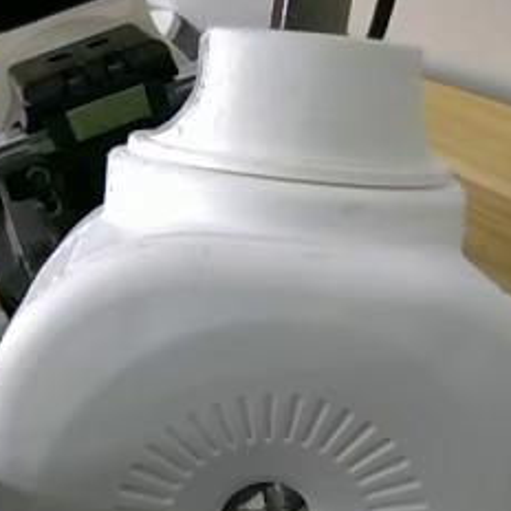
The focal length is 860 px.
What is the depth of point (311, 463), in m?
0.08
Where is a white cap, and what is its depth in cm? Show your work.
Location: (298, 106)
Endpoints: (287, 179), (305, 33)
Apparent size = √((305 − 287)² + (179 − 33)²) = 147 px
Physical size ≈ 1.3 cm
Distance from the camera = focal length × physical size ÷ apparent size = 860 × 1.3 ÷ 147 = 7.6 cm
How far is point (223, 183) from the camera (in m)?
0.08
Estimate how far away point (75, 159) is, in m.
0.19
